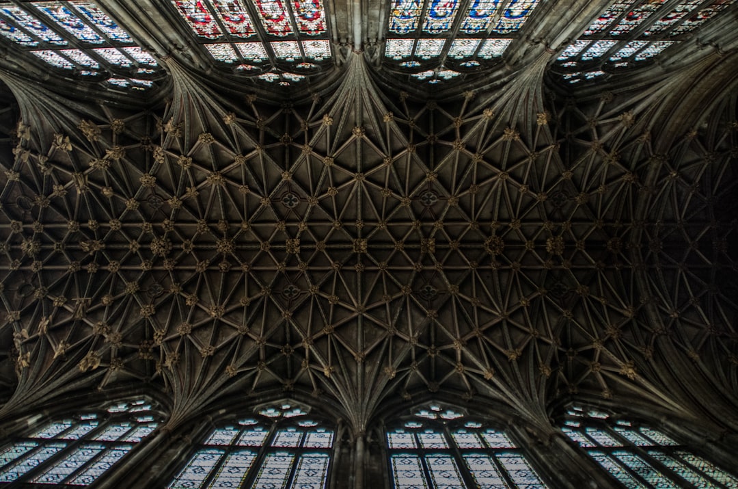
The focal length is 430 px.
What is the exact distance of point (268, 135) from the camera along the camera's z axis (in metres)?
17.0

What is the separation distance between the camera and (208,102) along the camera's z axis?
606 inches

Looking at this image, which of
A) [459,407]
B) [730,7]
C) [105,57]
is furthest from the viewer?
[459,407]

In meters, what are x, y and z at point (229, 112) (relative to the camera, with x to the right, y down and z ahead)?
(-5.08, -4.81, 15.84)

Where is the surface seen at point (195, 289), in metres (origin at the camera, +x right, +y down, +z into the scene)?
(-7.23, 1.88, 18.05)

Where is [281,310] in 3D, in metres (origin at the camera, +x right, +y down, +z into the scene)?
(-3.63, 2.71, 17.92)

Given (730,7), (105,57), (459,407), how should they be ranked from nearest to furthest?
1. (730,7)
2. (105,57)
3. (459,407)

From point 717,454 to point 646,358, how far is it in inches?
175

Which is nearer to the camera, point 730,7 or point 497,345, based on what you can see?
point 730,7

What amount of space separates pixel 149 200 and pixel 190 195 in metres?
1.80

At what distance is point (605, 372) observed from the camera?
54.4ft

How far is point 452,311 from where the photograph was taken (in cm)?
1794

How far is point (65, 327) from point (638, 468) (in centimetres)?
2052

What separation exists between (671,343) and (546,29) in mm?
12607

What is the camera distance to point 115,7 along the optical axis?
34.6 ft

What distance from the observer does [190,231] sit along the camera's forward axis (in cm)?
1806

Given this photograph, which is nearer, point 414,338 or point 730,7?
point 730,7

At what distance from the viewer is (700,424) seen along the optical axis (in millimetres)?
13406

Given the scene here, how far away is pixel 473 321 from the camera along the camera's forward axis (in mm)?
17844

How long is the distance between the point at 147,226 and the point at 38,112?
205 inches

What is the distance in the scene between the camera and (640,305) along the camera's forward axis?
17.2 metres

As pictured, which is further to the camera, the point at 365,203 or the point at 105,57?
the point at 365,203

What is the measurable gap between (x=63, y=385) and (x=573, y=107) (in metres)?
21.3
